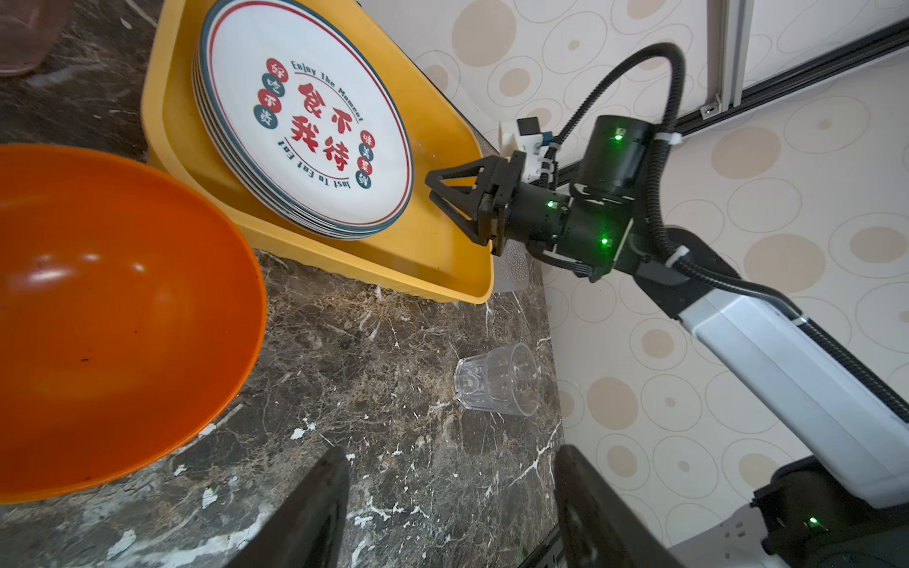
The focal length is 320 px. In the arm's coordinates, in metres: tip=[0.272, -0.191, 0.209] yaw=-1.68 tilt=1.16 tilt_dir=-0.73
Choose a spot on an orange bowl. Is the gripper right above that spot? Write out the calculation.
Orange bowl: at (112, 315)
Going straight down, the gripper lands at: (197, 444)
Error right in the picture: about -0.063 m
Error up in the picture: about 0.059 m
Picture right, in the arm's axes = (cos(yaw), sin(yaw)) = (cos(-1.68), sin(-1.68)) = (-0.109, -0.994)
Picture up, in the arm's axes = (-sin(yaw), cos(yaw)) = (0.994, -0.109)
Move = error right * picture right + error up * picture up = -0.063 * (-0.109, -0.994) + 0.059 * (0.994, -0.109) = (0.066, 0.056) m
Goal = tip + move = (0.272, -0.191) + (0.066, 0.056) = (0.338, -0.135) m
Distance to move = sqrt(0.066^2 + 0.056^2) = 0.087 m
Lined up (within 0.02 m)? 0.087 >= 0.02, so no
